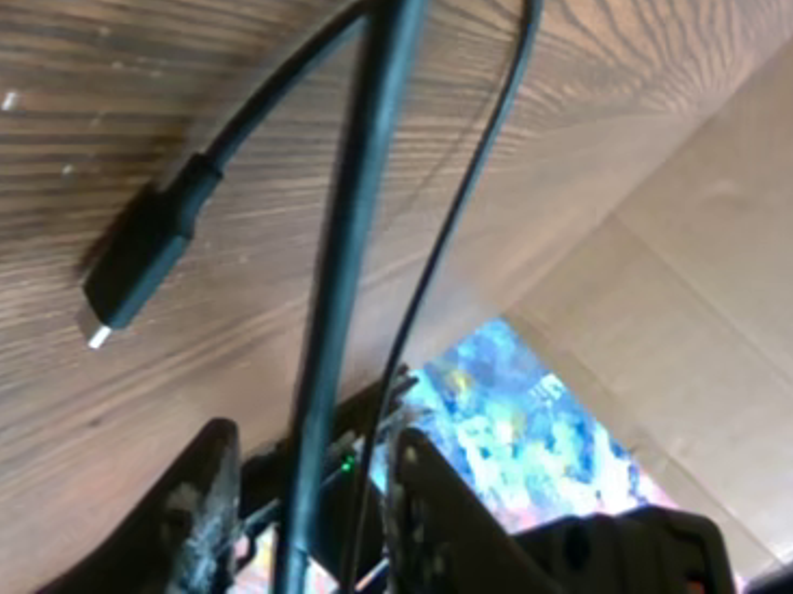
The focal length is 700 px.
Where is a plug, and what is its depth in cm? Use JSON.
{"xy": [150, 240], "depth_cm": 12.5}
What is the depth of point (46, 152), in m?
0.10
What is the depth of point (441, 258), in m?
0.34
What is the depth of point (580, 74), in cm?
26.7
